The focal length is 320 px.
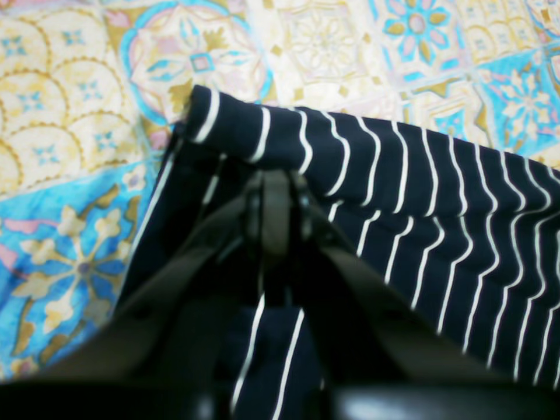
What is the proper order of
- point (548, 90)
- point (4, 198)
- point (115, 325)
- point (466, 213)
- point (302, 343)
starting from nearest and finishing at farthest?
point (115, 325) < point (4, 198) < point (302, 343) < point (466, 213) < point (548, 90)

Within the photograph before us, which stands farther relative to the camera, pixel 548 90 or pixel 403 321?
pixel 548 90

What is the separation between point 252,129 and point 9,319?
15.3cm

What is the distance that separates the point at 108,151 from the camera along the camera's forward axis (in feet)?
0.56

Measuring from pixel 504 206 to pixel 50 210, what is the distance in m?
0.30

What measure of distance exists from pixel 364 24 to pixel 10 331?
28.4cm

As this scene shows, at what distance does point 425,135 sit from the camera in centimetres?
23.1

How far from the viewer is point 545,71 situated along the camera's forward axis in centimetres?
29.3

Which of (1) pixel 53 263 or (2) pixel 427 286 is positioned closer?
(1) pixel 53 263

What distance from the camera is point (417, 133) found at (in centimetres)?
22.9

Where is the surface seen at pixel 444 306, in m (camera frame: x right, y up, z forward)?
(0.118, -0.070, 0.228)

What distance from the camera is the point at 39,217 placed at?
0.513 feet

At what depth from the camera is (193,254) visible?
8.4 centimetres

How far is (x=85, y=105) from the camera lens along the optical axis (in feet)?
0.55

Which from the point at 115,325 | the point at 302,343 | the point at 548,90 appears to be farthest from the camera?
the point at 548,90

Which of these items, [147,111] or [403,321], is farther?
[147,111]

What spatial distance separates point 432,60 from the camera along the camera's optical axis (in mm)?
249

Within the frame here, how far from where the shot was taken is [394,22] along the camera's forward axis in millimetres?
241

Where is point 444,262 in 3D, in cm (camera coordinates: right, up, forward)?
(11.9, -3.8, 23.0)

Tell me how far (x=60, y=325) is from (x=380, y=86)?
0.24 metres

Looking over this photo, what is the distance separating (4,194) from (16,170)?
0.01 metres

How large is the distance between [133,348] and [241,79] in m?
0.18

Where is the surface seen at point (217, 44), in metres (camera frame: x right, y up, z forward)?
(-0.038, 0.102, 0.195)
